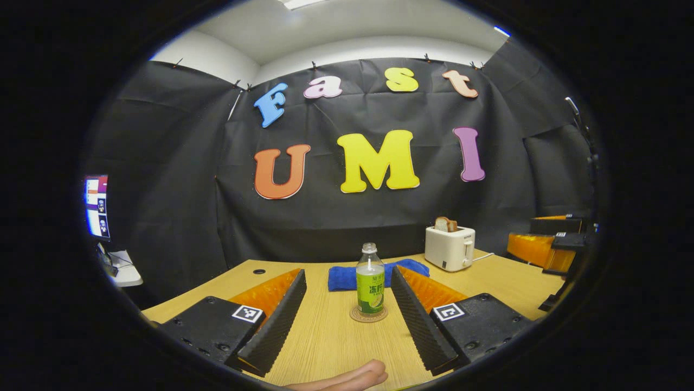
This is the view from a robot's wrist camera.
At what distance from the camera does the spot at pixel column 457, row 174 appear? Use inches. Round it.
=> ~26 inches
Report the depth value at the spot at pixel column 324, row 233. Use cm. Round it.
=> ~69 centimeters
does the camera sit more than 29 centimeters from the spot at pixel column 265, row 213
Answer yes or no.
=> yes
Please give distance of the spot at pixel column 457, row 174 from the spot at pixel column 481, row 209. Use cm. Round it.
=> ~22 centimeters
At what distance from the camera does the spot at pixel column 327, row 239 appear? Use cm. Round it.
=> ~69 centimeters
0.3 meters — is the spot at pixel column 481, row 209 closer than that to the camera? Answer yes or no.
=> no
